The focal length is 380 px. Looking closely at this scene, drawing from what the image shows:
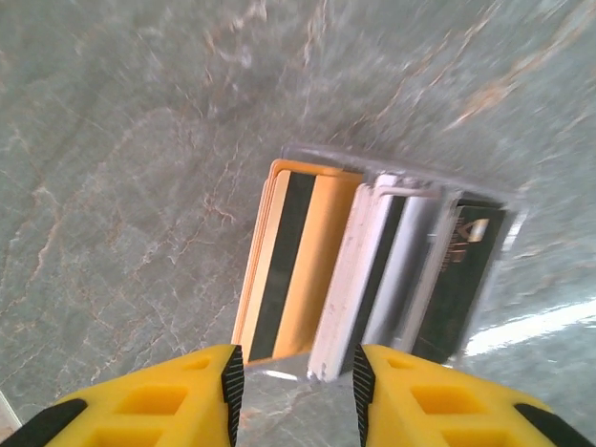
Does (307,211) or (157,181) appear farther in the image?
(157,181)

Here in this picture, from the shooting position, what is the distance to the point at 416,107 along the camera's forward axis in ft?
0.632

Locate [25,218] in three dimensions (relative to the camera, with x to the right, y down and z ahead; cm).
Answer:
(-18.0, -0.4, 24.4)

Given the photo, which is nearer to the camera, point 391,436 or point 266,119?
point 391,436

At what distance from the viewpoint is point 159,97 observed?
0.212 m

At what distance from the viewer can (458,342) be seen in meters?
0.183

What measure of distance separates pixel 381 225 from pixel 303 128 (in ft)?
0.268

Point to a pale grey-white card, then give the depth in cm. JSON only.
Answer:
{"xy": [365, 269], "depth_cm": 15.3}

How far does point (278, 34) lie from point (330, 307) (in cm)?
14.1

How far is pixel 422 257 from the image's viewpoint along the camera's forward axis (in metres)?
0.163

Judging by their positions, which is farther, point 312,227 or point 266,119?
point 266,119

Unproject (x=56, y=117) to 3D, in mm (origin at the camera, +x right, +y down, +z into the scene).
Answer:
(-147, -65, 224)

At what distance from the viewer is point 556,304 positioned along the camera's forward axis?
20.3cm

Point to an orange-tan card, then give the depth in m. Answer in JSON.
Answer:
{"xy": [321, 260], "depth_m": 0.165}

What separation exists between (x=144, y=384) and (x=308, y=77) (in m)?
0.170

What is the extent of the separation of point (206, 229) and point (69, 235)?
0.096m

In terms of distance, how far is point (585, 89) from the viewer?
179mm

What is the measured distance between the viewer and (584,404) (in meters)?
0.213

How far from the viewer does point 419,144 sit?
0.196m
